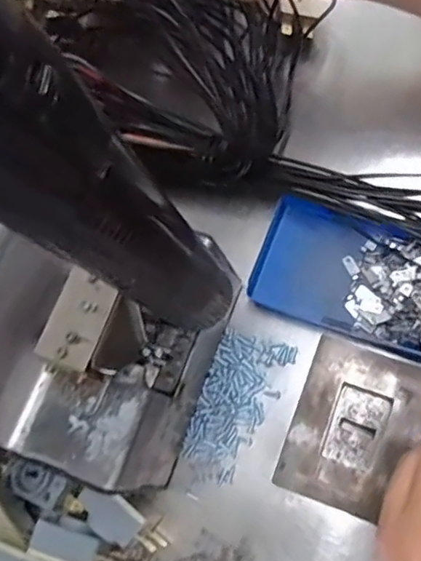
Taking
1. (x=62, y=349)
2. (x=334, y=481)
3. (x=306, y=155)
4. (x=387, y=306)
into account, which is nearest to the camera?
(x=62, y=349)

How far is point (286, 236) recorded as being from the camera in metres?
0.350

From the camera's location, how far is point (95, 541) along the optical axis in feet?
1.018

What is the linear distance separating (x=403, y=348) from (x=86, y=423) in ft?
0.544

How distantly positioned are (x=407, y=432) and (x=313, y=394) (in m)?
0.050

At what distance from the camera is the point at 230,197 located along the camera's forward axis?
1.228 ft

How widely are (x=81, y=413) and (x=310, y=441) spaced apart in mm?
112

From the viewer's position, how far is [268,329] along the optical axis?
1.158ft

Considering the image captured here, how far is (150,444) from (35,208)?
0.565ft

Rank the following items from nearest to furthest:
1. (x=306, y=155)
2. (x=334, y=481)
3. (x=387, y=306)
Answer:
(x=334, y=481) < (x=387, y=306) < (x=306, y=155)

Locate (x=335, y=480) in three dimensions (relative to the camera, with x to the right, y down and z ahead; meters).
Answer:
(0.063, 0.099, 0.286)

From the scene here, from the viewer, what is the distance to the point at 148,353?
0.904ft

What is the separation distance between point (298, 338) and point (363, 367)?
2.33 inches

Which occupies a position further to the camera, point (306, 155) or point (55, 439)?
point (306, 155)

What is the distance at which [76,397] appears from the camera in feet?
0.896

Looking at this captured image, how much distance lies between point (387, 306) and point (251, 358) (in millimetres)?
83

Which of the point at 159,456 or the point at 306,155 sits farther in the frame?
the point at 306,155

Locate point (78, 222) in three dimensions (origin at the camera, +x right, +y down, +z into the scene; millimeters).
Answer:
(-34, -16, 158)

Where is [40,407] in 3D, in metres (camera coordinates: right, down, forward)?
(-0.076, 0.057, 0.276)

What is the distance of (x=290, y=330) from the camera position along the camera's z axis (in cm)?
35.1

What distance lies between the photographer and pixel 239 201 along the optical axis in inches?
14.79

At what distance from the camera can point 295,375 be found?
1.086 ft

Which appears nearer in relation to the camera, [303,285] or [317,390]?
[317,390]
